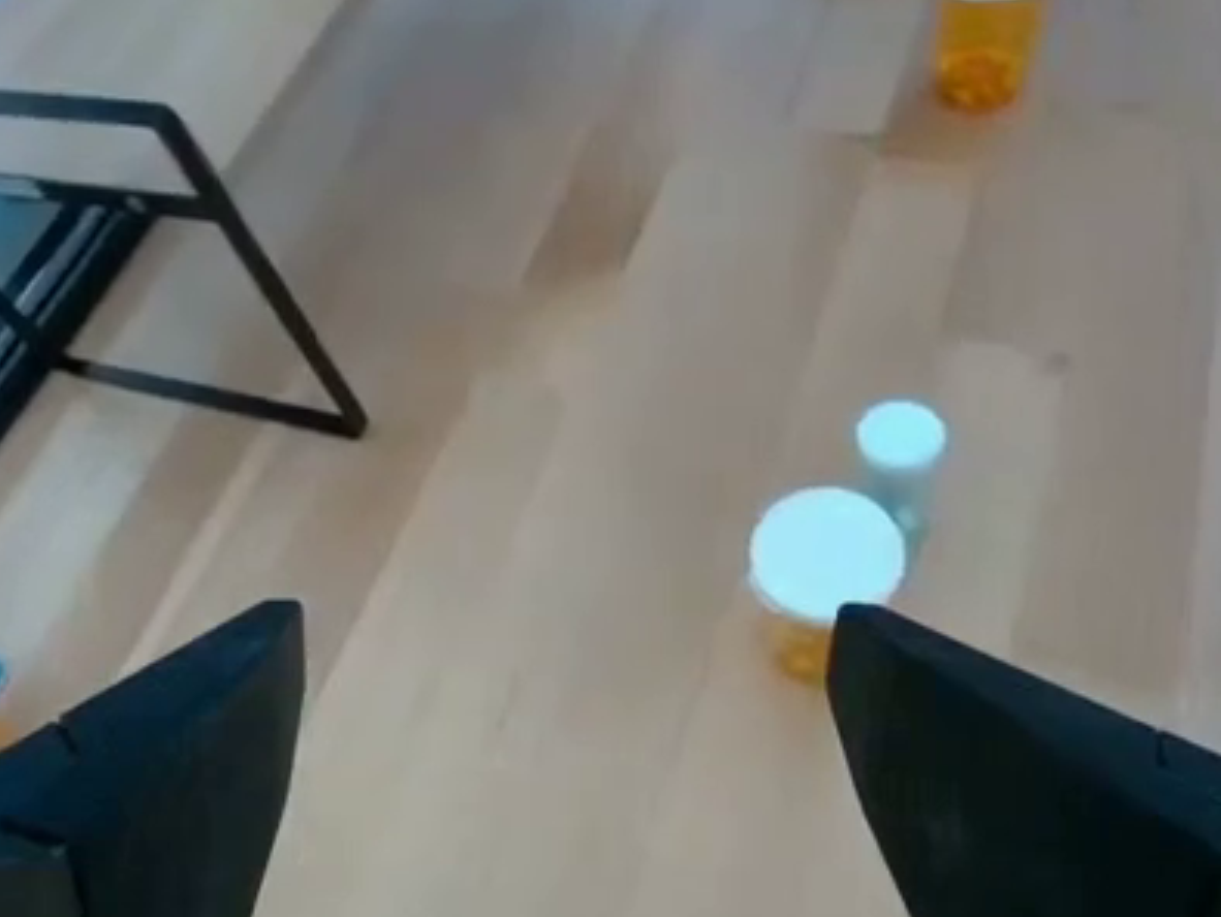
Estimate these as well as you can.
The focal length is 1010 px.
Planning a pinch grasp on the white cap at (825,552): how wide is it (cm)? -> 4.4 centimetres
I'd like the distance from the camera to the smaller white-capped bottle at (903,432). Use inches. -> 12.7 inches
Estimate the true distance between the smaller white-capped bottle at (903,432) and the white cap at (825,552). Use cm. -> 5.2 centimetres
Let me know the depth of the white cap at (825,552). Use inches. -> 12.0 inches
